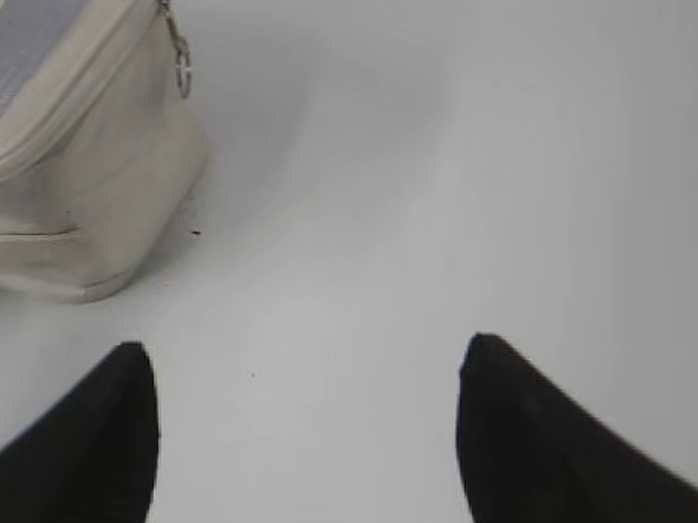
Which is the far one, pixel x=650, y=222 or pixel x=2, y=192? Pixel x=650, y=222
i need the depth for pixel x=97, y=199 0.322 m
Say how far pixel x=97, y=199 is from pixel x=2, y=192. 0.054 m
